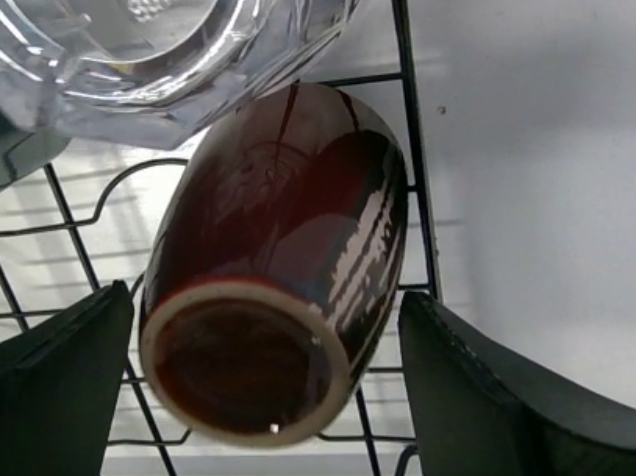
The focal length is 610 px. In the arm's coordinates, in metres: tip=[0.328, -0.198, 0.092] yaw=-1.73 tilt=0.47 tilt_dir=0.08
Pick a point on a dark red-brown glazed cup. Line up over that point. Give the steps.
Dark red-brown glazed cup: at (278, 252)
Where the gripper would land: (264, 301)
Gap right in the image ≈ 0.008 m
Gap up in the image ≈ 0.027 m
Image right, in the arm's axes = (cos(yaw), sin(yaw)) = (cos(-1.73), sin(-1.73)) = (-0.159, -0.987)
Image up, in the arm's axes = (-sin(yaw), cos(yaw)) = (0.987, -0.159)
Move = gap right · image right + gap up · image up = 0.008 · (-0.159, -0.987) + 0.027 · (0.987, -0.159) = (0.025, -0.012) m
Target = tip + move = (0.328, -0.198) + (0.025, -0.012) = (0.353, -0.210) m
Distance to move = √(0.025² + (-0.012)²) = 0.028 m
Lined up already (within 0.02 m)? 0.028 ≥ 0.02, so no
